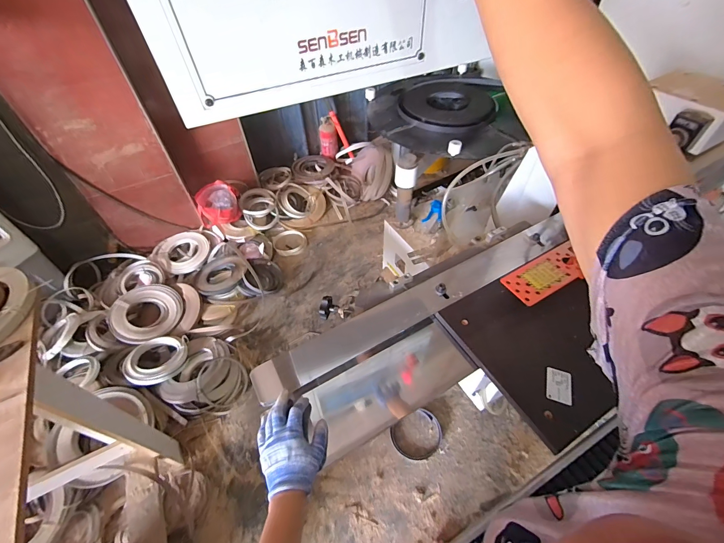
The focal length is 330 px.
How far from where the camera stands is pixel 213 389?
132.4 centimetres

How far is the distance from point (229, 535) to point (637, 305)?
58.02 inches

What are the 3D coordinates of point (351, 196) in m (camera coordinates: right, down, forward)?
(-0.066, -0.454, 1.984)

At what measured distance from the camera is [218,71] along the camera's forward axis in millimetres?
371

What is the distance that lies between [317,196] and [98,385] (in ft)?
4.403

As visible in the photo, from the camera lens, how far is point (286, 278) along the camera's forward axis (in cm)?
171.5

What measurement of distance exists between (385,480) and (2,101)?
6.559 ft

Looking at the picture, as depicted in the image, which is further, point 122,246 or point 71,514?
point 122,246

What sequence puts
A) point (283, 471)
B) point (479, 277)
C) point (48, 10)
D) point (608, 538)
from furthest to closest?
1. point (48, 10)
2. point (479, 277)
3. point (283, 471)
4. point (608, 538)

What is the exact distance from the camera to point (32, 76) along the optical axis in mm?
1239

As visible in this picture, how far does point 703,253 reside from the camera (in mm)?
185

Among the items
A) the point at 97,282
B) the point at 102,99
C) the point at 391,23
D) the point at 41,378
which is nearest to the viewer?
the point at 391,23

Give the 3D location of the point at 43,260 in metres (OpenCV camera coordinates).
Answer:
(-1.373, -0.045, 1.413)

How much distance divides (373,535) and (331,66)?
138.5 cm

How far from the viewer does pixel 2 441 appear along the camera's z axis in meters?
0.526

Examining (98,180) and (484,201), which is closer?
(484,201)

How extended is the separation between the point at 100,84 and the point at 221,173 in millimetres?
580

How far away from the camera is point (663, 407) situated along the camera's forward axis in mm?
185

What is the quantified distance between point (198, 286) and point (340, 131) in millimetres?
1170

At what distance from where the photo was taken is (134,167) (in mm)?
1539

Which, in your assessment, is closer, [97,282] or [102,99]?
[102,99]

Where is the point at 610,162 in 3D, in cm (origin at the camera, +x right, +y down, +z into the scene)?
(16.7, -7.3, 22.0)

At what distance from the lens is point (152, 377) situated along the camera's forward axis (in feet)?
4.392
